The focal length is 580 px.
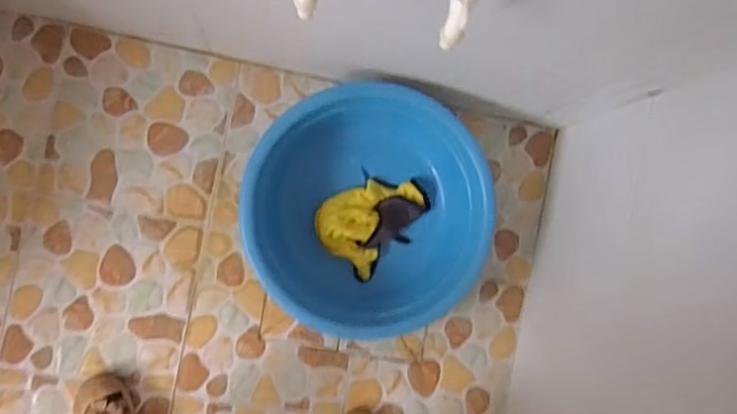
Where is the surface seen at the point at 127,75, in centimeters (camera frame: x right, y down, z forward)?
(-43.0, -23.4, 103.1)

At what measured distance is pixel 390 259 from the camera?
107.4 cm

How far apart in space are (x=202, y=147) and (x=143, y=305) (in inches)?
11.86

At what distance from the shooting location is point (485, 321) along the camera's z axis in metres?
1.099

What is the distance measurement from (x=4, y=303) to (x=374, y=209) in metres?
0.669

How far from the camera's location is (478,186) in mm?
958

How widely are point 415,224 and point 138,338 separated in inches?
21.09

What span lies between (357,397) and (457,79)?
623mm

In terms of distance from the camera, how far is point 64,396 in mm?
1020

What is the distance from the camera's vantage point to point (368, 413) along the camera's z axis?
1062 mm

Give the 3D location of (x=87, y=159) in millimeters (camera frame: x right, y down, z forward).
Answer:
(-496, -83, 1021)

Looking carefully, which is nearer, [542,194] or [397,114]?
[397,114]

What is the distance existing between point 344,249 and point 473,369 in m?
0.339

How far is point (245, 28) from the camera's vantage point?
1015 mm

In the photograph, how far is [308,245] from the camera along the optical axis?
1036mm

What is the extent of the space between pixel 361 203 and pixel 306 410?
390mm

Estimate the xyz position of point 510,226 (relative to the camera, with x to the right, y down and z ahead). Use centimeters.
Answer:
(27.2, 3.7, 110.7)

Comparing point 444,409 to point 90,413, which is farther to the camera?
point 444,409

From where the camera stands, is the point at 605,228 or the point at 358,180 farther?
the point at 358,180

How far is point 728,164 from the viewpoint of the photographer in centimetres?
68.3

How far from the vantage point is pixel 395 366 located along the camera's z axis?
3.517 feet
